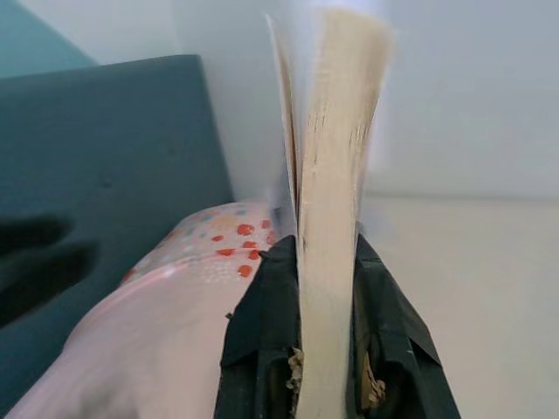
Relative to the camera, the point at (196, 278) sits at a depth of 0.553 metres.
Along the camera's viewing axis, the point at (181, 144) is 0.870 metres out.
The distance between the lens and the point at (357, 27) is 0.090 metres.
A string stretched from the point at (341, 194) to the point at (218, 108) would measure 0.979 metres.
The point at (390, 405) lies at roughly 0.063 metres from the camera.
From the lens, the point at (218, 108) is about 1.006 metres away.
